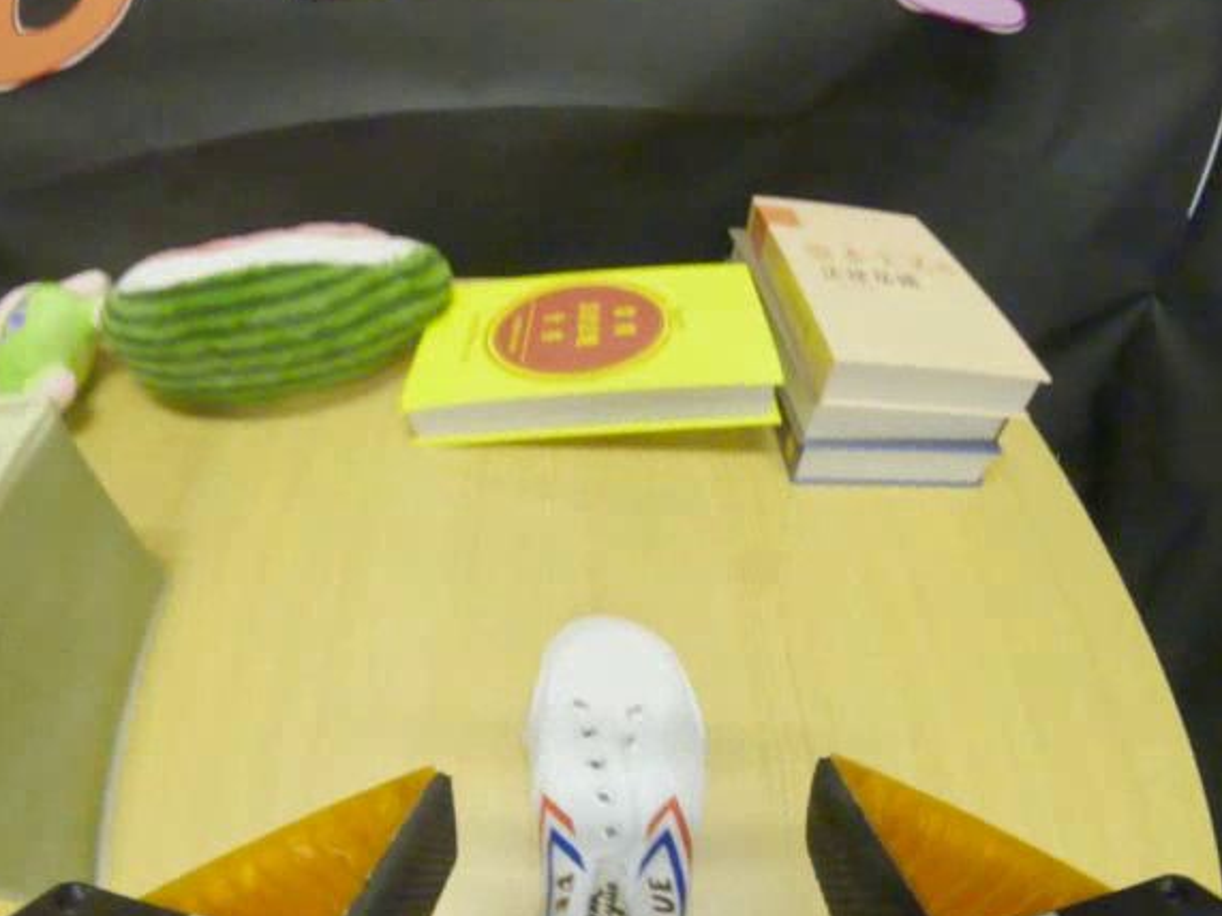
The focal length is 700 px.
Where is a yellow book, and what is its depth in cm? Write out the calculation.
Pixel: (602, 352)
Edge pixels: (411, 364), (772, 341)
Size in the image = sqrt((772 - 411)^2 + (364 - 341)^2) = 362 px
Physical size: about 27.5 cm
Distance = focal length * physical size / size in the image = 700 * 27.5 / 362 = 53.2 cm
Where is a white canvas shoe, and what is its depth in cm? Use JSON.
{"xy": [613, 730], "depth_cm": 30.6}
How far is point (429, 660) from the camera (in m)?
0.381
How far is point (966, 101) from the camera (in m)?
0.597
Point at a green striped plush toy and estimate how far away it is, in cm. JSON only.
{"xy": [251, 319], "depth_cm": 43.5}
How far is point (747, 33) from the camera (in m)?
0.535
